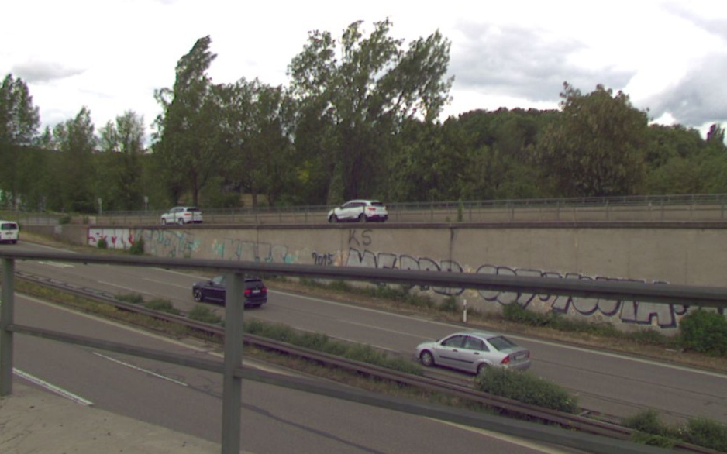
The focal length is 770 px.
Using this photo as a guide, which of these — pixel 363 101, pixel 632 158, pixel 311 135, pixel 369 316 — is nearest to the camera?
pixel 369 316

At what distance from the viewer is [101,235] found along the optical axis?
67.0 meters

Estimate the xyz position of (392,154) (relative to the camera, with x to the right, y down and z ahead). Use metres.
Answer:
(2.44, -5.92, 64.76)

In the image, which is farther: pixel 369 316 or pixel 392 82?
pixel 392 82

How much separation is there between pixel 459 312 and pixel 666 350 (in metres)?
10.8

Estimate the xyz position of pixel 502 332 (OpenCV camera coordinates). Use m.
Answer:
(6.44, 4.75, 36.16)

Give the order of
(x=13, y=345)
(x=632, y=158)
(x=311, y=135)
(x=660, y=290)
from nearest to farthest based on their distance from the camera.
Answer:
1. (x=13, y=345)
2. (x=660, y=290)
3. (x=632, y=158)
4. (x=311, y=135)

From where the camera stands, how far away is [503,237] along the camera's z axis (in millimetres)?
38810

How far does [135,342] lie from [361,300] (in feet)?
51.9

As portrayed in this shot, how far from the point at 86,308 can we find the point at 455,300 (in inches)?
723

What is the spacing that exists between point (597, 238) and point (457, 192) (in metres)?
18.2

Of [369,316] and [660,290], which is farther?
[369,316]

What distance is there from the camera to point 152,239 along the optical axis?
2403 inches

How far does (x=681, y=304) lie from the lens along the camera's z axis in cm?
3313

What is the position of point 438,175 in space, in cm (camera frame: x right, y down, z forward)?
(504, -339, 5194)

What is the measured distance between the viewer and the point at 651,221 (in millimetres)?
40372

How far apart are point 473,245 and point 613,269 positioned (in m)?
7.56

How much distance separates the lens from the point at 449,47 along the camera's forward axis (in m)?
64.7

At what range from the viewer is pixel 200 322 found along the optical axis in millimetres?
31585

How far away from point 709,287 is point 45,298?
31803mm

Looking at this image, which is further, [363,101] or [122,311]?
[363,101]

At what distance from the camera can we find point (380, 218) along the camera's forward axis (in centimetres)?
4836

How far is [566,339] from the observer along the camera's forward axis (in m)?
34.6
